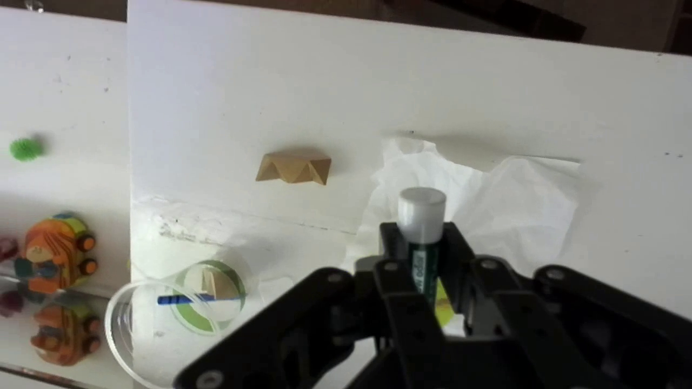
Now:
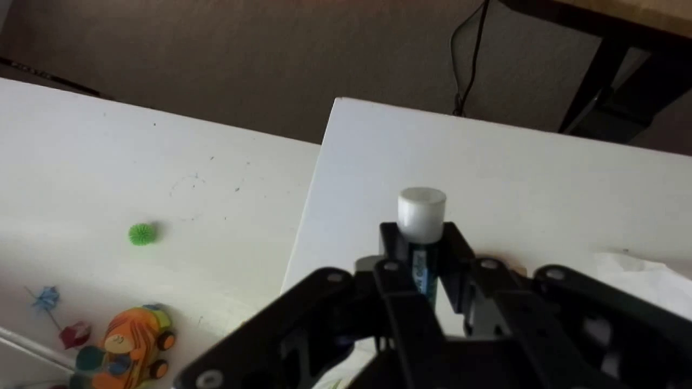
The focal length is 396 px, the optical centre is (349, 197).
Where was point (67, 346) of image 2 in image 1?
[1, 259]
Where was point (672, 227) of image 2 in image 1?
[448, 105]
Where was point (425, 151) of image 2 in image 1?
[227, 51]
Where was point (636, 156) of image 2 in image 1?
[419, 37]
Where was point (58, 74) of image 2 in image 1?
out of view
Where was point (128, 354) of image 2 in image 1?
[51, 261]
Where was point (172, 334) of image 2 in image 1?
[90, 236]
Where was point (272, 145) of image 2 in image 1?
[126, 36]
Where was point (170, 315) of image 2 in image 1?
[83, 220]
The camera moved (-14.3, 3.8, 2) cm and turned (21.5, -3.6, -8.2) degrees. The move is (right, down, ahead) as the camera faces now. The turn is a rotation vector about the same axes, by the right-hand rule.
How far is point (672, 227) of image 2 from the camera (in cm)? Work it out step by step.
Same point in image 1: (448, 105)
Lens distortion: small
Corrected for the turn = (448, 105) rotated by (-21.5, 3.6, 8.2) degrees = (476, 272)
Disparity in x = 476 - 672 = -196 px
Pixels from centre = 476 - 349 = 127 px
Depth = (focal length · move right - pixels from centre · move ahead) / disparity = (396 · (-14.3) - 127 · 2) / (-196) = (-5662.8 - 254) / (-196) = -5916.8 / (-196) = 30.2 cm
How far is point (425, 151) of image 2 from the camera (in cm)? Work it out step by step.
Same point in image 1: (227, 51)
Lens distortion: small
Corrected for the turn = (227, 51) rotated by (-21.5, 3.6, 8.2) degrees = (271, 194)
Disparity in x = 271 - 425 = -154 px
Pixels from centre = 271 - 349 = -78 px
Depth = (focal length · move right - pixels from centre · move ahead) / disparity = (396 · (-14.3) - (-78) · 2) / (-154) = (-5662.8 - (-156)) / (-154) = -5506.8 / (-154) = 35.8 cm
